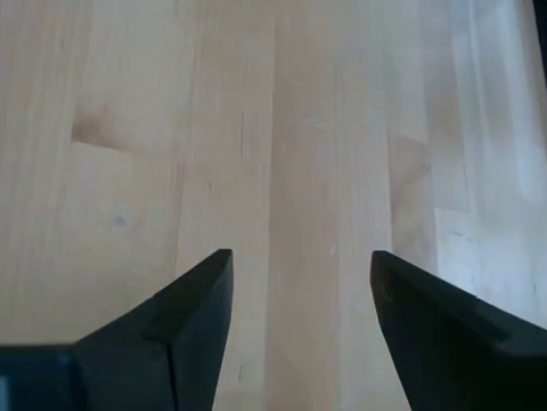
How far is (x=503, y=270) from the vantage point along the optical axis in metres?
0.310

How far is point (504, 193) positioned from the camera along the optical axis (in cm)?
33.5

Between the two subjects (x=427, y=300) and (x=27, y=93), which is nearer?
(x=427, y=300)

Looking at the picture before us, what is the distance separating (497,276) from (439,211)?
0.087m

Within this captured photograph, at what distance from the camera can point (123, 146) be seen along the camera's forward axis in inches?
6.26

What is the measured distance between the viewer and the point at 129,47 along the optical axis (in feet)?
0.550

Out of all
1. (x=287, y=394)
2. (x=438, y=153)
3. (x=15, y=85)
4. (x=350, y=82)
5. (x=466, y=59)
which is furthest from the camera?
(x=466, y=59)

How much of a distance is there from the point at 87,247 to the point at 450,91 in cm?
30.3

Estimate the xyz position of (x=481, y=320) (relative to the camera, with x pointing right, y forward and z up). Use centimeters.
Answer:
(3.7, 6.4, -2.0)

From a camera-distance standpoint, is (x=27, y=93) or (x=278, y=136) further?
(x=278, y=136)

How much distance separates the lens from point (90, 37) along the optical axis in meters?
0.159

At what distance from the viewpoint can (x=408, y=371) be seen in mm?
91

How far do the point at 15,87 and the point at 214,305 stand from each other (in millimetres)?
125

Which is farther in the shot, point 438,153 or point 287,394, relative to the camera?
point 438,153

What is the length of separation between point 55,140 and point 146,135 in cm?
3.6

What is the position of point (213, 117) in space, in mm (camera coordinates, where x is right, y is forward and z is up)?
(-30, 185, 44)

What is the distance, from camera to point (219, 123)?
0.186 metres

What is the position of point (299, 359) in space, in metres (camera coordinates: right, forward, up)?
(0.013, 0.188, -0.078)

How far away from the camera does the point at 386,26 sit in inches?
11.01

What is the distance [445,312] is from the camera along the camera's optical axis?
7.3cm

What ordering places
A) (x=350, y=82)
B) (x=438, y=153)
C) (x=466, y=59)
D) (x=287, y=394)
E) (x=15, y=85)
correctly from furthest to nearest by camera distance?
(x=466, y=59), (x=438, y=153), (x=350, y=82), (x=287, y=394), (x=15, y=85)

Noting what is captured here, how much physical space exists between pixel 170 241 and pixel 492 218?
0.280 meters

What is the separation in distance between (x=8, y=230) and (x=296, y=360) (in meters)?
0.139
